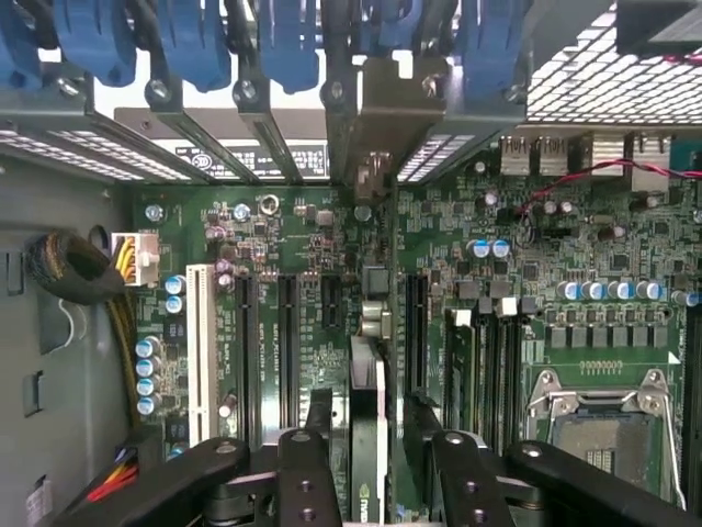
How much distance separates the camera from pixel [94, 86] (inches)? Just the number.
3.8

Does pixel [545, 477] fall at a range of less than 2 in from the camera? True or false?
false

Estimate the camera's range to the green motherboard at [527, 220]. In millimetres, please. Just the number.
209

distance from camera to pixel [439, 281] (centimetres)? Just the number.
21.2

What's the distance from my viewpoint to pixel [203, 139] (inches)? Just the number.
5.0

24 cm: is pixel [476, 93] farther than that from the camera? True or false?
false

